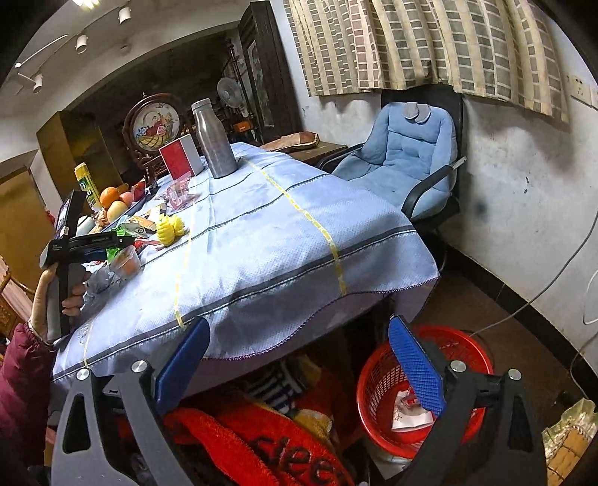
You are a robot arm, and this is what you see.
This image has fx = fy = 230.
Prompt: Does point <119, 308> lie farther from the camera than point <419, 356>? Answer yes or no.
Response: Yes.

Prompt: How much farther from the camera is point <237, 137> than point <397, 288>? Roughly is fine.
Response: 113 inches.

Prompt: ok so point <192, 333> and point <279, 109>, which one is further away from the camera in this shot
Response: Point <279, 109>.

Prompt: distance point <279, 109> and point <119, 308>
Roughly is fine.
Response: 78 inches.

